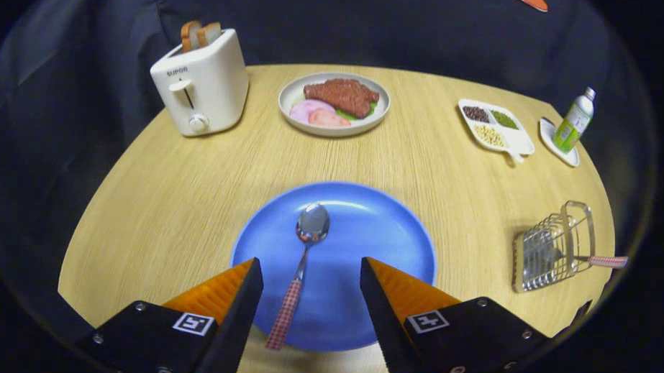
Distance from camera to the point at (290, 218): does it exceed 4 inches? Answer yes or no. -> yes
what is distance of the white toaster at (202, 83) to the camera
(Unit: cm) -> 27 centimeters
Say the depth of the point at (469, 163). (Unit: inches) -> 13 inches
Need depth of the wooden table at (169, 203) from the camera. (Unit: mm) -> 277 millimeters
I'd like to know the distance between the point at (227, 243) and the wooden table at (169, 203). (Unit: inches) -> 5 inches
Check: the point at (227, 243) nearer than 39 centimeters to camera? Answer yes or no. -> yes
